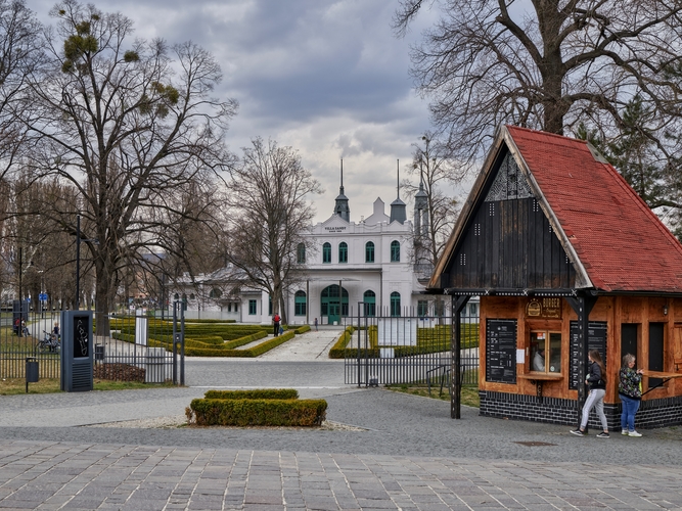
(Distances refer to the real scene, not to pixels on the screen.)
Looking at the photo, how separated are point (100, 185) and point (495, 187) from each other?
2776 centimetres

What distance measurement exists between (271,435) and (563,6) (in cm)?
1843

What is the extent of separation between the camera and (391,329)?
2562 centimetres

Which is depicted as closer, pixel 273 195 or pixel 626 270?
pixel 626 270

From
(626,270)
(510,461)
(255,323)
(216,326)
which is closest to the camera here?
(510,461)

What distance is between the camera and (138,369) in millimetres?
26005

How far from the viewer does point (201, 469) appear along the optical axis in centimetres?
1051

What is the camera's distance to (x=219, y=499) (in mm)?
8938

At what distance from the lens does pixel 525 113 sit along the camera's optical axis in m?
26.1

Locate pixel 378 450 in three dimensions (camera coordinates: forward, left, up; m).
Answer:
(13.07, -0.61, -3.15)

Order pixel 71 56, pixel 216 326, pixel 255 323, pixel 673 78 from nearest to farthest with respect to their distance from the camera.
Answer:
pixel 673 78 < pixel 71 56 < pixel 216 326 < pixel 255 323

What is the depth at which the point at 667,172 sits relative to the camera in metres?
22.7

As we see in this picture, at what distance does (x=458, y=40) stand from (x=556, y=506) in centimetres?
2029

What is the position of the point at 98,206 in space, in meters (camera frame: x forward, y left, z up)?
(40.62, 12.11, 2.43)

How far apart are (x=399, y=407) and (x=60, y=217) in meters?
29.2

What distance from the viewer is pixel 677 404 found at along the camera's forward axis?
17.1 meters

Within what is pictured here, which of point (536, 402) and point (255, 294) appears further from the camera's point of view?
point (255, 294)

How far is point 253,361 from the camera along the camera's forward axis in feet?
121

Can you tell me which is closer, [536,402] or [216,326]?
[536,402]

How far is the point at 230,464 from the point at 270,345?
108 feet

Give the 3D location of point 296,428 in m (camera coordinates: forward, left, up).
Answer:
(15.61, 0.87, -3.34)

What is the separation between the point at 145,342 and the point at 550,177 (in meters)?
14.0

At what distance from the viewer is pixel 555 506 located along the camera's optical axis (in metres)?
9.10
